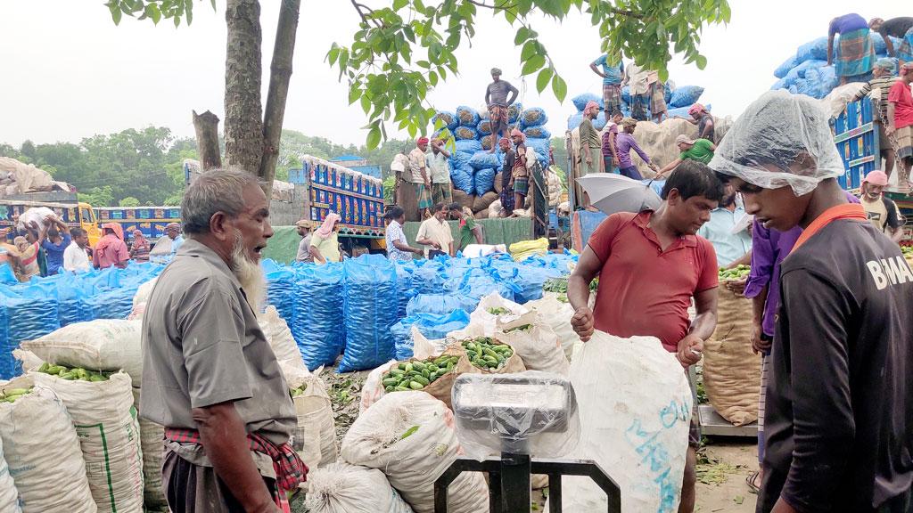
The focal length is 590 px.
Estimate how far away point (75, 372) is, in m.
2.889
